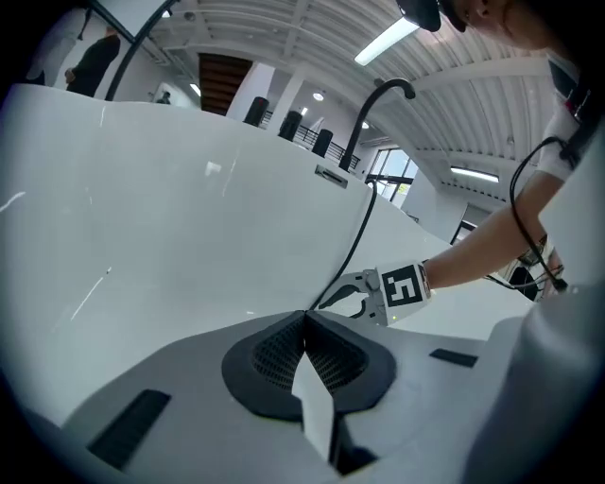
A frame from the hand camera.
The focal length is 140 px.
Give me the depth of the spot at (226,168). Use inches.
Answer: Depth: 11.5 inches.
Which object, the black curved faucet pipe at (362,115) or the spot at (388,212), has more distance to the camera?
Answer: It would be the spot at (388,212).
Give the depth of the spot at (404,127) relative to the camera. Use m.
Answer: Estimated at 2.429 meters.
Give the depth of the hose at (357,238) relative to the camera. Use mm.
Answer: The depth is 469 millimeters.
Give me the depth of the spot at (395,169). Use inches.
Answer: Roughly 234.0 inches.
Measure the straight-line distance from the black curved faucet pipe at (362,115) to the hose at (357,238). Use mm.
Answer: Roughly 404 millimeters in a straight line.
